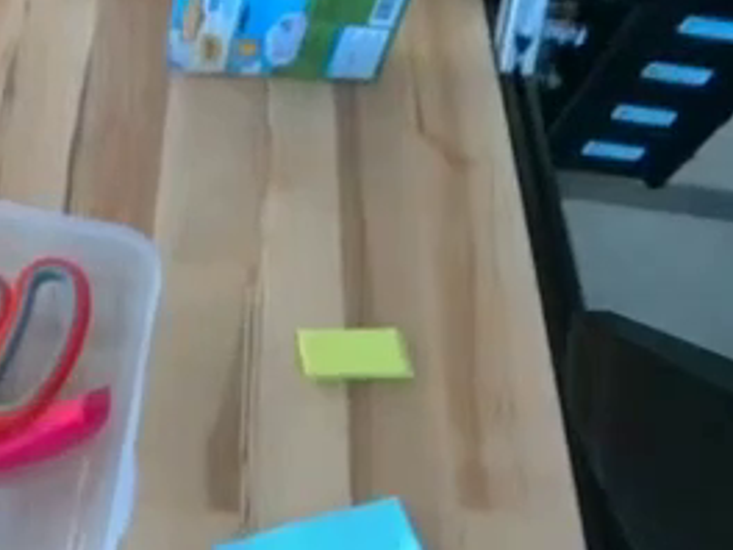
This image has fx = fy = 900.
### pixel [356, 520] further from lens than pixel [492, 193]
No.

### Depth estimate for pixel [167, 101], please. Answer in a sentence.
In camera coordinates, pixel [167, 101] has a depth of 45.0 centimetres.

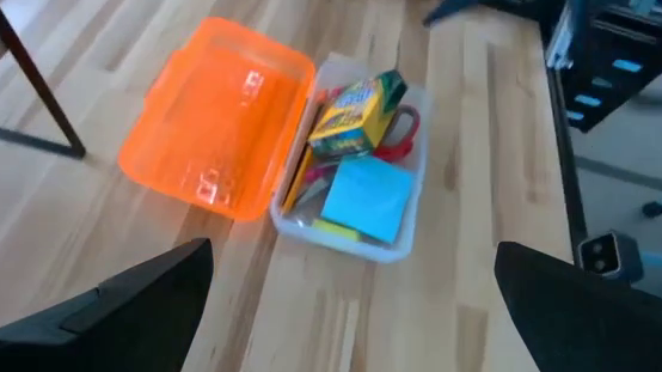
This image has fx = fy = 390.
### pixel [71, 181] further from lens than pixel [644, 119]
No.

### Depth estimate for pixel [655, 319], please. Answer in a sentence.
In camera coordinates, pixel [655, 319] has a depth of 6.3 centimetres.

